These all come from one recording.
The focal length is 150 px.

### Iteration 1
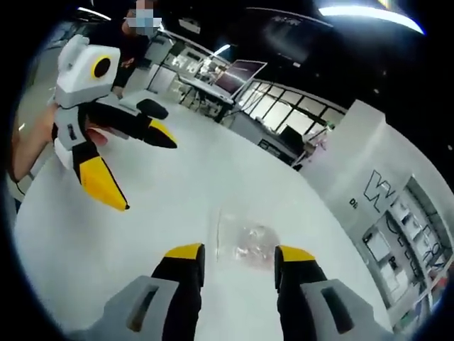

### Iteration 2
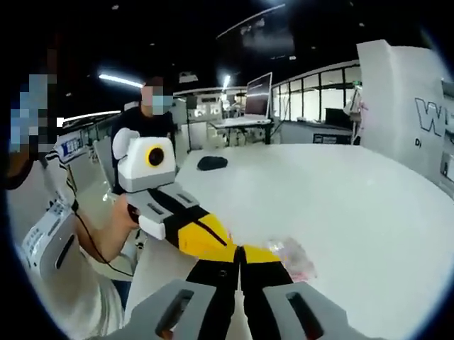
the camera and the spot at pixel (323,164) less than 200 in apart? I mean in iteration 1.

yep

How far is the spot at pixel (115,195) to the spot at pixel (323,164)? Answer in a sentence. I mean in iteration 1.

In the real scene, the spot at pixel (115,195) and the spot at pixel (323,164) are separated by 121.8 in, point to point.

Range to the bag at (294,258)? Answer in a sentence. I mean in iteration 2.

The bag at (294,258) appears at a camera distance of 6.7 in.

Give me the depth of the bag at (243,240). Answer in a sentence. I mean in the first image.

The camera sees the bag at (243,240) at a depth of 8.6 in.

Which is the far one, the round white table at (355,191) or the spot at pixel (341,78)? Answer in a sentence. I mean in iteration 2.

Seen from the camera, of the round white table at (355,191) and the spot at pixel (341,78) the further one is the spot at pixel (341,78).

